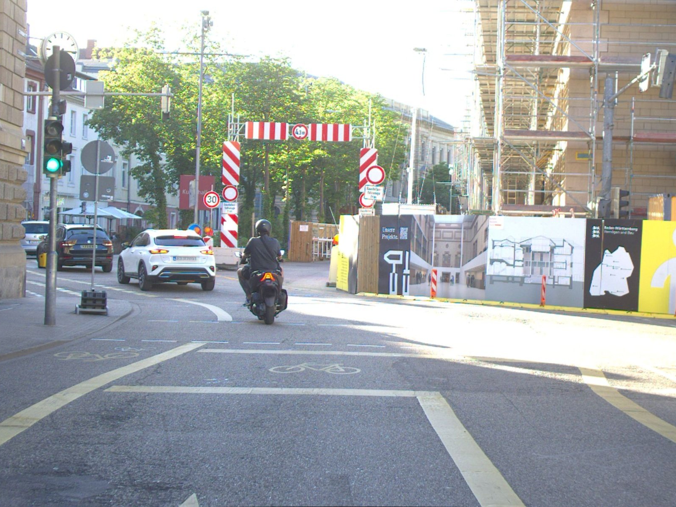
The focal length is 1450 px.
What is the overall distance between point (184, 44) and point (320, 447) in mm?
64948

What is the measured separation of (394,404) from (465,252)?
2079 centimetres

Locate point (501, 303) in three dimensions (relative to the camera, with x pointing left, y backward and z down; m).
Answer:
(-3.72, -32.96, 1.14)

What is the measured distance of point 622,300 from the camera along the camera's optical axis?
102 ft

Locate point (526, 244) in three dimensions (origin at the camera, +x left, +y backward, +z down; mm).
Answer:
(-4254, -32669, -205)

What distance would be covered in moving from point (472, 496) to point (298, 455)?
5.99ft

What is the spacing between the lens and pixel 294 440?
10837mm

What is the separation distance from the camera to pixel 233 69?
73.8 m

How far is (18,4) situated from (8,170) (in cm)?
327

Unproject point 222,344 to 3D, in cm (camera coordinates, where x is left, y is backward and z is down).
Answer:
(157, -1965, 123)

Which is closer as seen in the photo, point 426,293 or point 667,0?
point 426,293

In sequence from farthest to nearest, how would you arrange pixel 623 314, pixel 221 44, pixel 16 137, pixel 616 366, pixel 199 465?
pixel 221 44, pixel 623 314, pixel 16 137, pixel 616 366, pixel 199 465

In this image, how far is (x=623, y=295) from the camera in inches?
1229

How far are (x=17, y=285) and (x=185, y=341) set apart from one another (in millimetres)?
8919

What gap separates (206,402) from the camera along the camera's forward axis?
13.0m

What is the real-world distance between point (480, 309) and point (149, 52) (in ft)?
151

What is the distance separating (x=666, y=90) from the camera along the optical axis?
4050cm

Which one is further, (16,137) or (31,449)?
(16,137)

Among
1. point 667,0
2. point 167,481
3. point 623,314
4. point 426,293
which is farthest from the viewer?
point 667,0

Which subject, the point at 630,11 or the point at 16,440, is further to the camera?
the point at 630,11

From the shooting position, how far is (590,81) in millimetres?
40581

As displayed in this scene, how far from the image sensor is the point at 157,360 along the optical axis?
1739cm

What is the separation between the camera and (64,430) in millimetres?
11087
